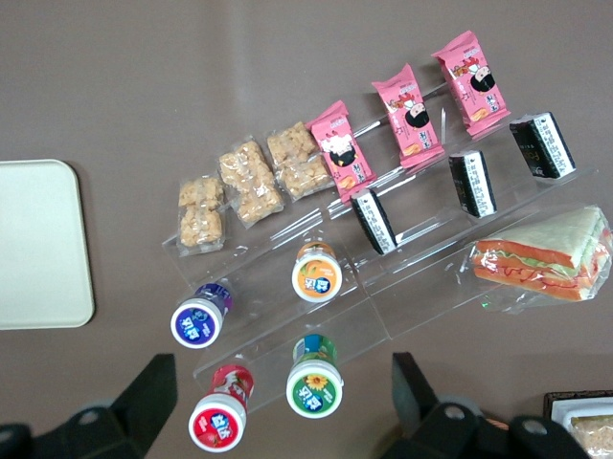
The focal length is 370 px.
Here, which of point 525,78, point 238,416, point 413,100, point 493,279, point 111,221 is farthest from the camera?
point 111,221

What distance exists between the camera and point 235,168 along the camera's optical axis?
52.7 centimetres

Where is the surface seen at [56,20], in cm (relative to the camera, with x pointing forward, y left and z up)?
(53.0, 36.7, 30.4)

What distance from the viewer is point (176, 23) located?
527mm

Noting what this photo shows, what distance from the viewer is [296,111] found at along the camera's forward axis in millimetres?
542

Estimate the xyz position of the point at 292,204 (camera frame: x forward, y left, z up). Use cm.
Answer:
(55.9, 2.7, 3.9)

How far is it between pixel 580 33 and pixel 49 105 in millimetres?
780

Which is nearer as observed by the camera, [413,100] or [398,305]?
[413,100]

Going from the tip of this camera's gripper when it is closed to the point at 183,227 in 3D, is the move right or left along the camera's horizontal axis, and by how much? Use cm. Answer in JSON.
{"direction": "left", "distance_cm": 17.1}

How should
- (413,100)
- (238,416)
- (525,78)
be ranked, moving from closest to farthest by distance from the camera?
1. (238,416)
2. (413,100)
3. (525,78)

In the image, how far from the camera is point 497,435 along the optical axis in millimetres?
95

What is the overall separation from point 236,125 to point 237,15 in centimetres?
15.4

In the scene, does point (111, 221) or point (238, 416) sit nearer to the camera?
point (238, 416)

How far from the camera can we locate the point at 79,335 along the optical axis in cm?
60.0

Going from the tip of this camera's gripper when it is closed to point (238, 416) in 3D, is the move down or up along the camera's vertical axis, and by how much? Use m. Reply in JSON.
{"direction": "down", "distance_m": 0.132}

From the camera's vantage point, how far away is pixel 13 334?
601mm

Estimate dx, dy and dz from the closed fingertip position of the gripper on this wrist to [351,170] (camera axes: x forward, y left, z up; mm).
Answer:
(336, -63, 132)

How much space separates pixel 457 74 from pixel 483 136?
0.095m

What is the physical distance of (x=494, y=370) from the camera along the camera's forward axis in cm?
59.9

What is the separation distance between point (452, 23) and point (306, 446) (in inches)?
27.67

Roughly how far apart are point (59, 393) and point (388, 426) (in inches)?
21.88

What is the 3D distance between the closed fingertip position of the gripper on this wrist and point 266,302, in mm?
438

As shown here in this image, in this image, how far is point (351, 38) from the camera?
526mm

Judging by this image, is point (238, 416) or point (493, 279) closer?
point (238, 416)

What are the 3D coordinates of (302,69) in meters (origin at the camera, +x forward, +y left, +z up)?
(0.533, 0.012, 0.234)

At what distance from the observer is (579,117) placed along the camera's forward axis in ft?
1.754

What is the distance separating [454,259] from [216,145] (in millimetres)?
402
